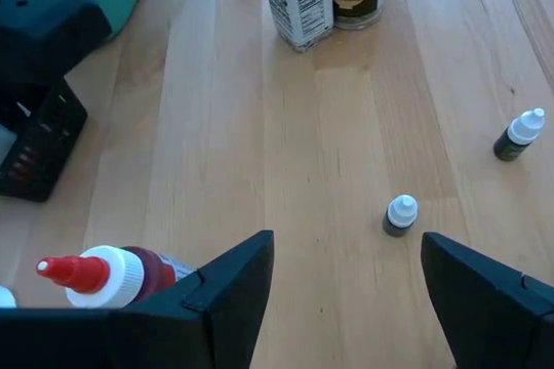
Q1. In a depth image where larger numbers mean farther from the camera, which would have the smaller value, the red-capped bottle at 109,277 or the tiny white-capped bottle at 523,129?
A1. the red-capped bottle

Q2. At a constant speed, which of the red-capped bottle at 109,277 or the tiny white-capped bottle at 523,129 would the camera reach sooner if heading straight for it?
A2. the red-capped bottle

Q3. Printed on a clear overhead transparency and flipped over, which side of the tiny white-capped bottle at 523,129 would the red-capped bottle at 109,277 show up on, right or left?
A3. right

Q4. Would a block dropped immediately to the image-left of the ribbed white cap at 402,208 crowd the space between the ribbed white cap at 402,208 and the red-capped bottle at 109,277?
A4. yes

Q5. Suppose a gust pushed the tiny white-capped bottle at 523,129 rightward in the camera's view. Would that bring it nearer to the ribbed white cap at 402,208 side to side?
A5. no

